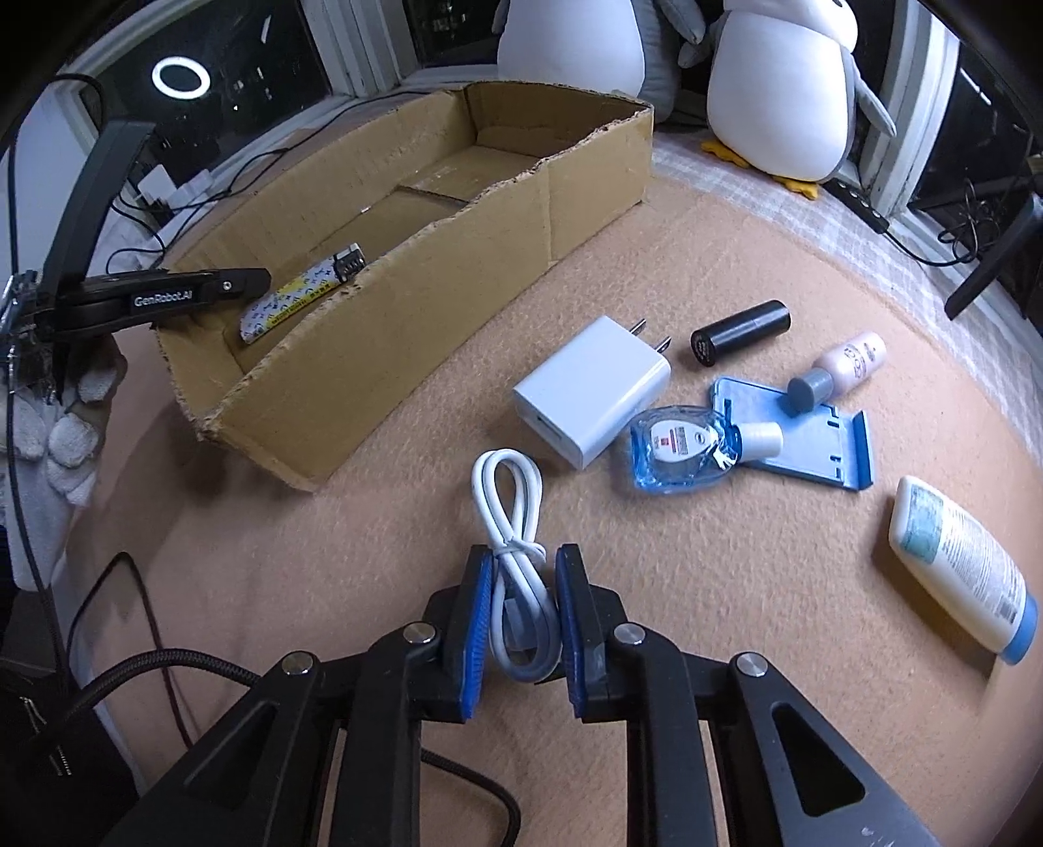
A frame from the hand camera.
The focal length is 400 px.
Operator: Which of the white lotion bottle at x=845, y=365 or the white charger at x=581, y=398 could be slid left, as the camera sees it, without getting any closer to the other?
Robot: the white charger
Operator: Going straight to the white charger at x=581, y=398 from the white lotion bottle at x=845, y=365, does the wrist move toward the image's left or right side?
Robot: left
